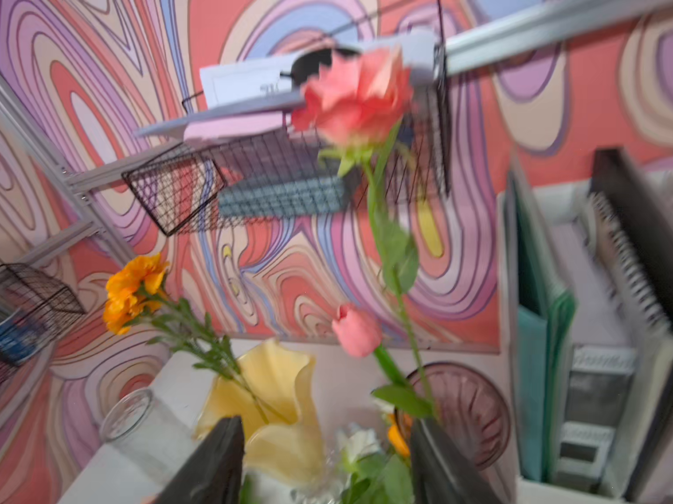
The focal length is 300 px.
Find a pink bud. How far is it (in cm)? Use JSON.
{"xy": [357, 329], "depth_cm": 25.9}
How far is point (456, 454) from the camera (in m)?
0.074
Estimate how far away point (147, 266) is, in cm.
35.0
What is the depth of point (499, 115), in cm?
37.3
